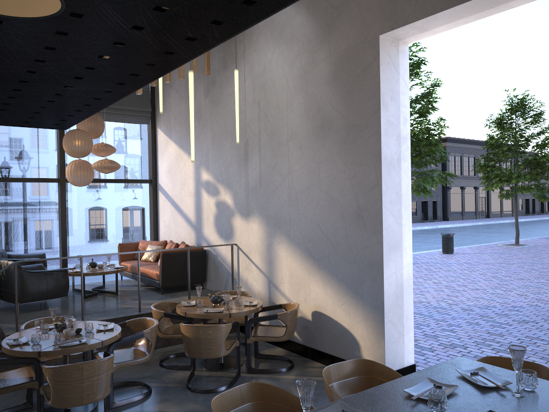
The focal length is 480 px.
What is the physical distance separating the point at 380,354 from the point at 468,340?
98.3 inches

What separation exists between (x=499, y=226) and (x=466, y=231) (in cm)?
718

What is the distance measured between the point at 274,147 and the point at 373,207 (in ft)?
6.59

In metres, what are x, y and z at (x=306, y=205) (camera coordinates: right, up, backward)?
(0.41, 0.00, -6.18)

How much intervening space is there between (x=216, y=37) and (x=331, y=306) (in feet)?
17.5

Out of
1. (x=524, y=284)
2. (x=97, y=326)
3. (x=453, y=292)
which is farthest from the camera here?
(x=524, y=284)

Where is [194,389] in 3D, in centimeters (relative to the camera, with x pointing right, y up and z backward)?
(-87, -199, -515)

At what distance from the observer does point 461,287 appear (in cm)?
1123

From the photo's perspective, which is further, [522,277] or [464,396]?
[522,277]

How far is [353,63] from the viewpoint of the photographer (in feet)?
17.9

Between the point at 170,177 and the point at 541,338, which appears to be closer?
the point at 541,338

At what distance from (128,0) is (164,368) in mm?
5882

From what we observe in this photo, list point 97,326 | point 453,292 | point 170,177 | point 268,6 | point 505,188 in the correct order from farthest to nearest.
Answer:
point 505,188, point 453,292, point 170,177, point 97,326, point 268,6

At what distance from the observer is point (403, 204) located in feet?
17.6

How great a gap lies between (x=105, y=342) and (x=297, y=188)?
3.03 metres

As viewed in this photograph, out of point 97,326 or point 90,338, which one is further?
point 97,326

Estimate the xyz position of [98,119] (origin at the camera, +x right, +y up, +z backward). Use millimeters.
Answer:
(-3047, 1489, -8226)

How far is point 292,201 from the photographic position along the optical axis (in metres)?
6.41

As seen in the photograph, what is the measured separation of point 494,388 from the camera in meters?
2.35

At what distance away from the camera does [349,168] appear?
5.53 m

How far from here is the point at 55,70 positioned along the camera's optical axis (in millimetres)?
927

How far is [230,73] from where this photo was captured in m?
7.61

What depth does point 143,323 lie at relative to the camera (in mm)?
5422
